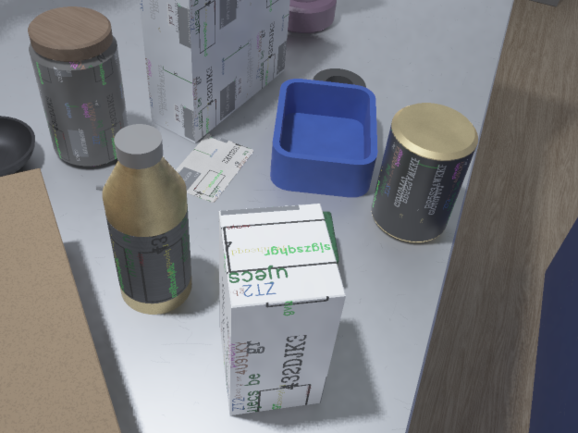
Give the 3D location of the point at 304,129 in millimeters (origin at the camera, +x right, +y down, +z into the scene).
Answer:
(17, -94, 679)

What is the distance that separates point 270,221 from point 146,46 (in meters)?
0.286

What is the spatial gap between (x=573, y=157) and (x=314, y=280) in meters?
1.832

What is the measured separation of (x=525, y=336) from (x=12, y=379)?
1.349 metres

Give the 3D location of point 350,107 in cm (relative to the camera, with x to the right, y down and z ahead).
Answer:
(6.7, -11.8, 68.6)

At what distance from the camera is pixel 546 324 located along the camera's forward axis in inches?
57.51

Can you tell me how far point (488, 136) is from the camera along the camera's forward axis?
2003 millimetres

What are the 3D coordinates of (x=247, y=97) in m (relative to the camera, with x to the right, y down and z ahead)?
(-0.046, -0.132, 0.705)

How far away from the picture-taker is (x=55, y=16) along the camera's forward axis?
1.804 feet

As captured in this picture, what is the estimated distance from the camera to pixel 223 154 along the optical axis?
25.39 inches

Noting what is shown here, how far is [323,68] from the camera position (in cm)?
76.4

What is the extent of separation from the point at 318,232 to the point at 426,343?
17.0 centimetres

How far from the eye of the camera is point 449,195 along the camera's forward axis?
0.541m

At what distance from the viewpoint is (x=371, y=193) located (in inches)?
24.53

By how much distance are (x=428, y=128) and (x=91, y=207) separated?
309 millimetres

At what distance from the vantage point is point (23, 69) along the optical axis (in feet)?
2.348

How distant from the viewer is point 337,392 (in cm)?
47.5
